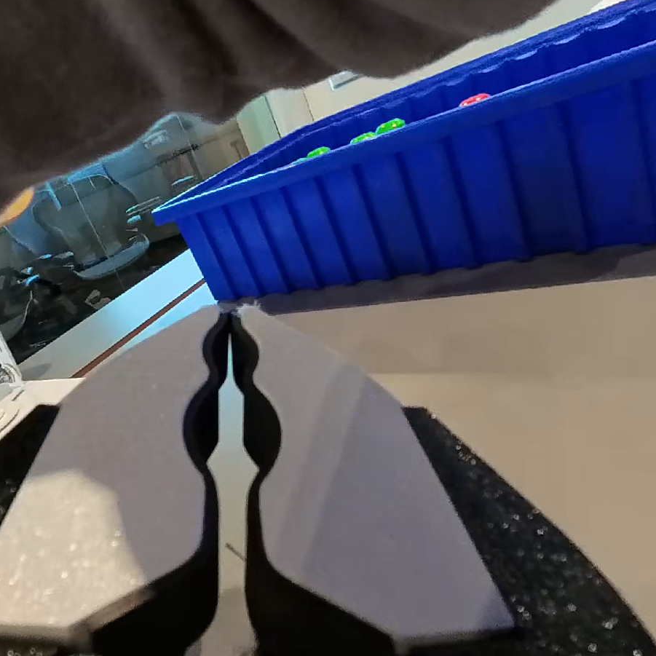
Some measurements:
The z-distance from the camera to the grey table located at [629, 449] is 21.9 cm.
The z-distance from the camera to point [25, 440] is 8.1 cm.
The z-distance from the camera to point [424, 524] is 7.8 cm.
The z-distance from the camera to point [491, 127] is 35.6 cm.
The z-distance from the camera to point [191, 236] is 52.3 cm.
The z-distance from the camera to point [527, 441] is 23.8 cm.
